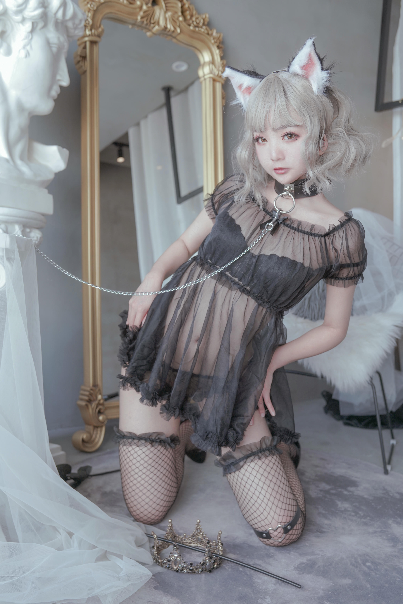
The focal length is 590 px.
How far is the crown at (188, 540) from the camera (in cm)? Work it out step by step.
Opposite edges: (152, 547), (222, 547)
Physical size: about 15.6 cm
Apparent size = 222 - 152 = 70 px
Distance from the camera = focal length * physical size / apparent size = 590 * 15.6 / 70 = 131.5 cm
